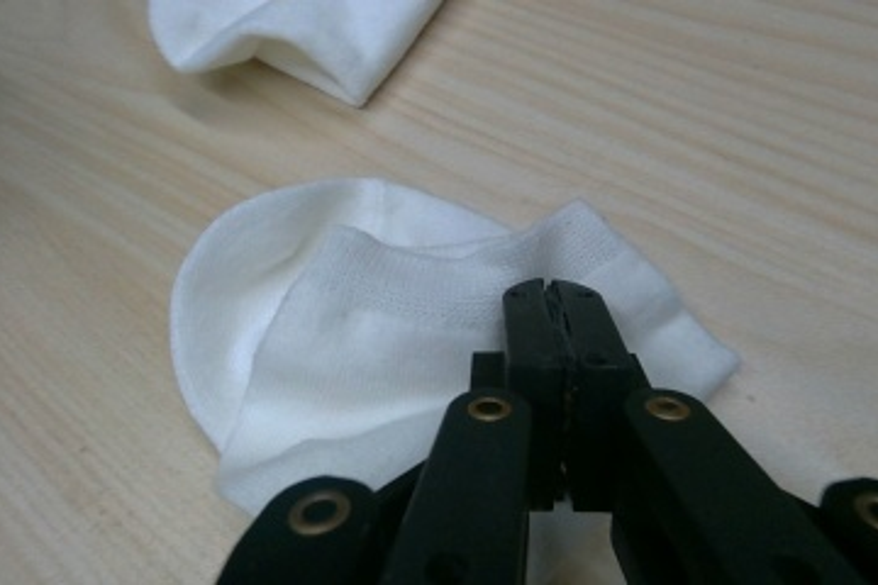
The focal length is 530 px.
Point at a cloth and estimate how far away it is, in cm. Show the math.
Location: (335, 42)
Edge pixels: (164, 53), (403, 53)
Size in the image = 403 - 164 = 239 px
Actual size ≈ 6.8 cm
Distance = focal length · actual size / size in the image = 530 · 6.8 / 239 = 15.1 cm
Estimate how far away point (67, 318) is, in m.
0.132
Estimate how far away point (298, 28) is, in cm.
14.1
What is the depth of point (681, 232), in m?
0.128
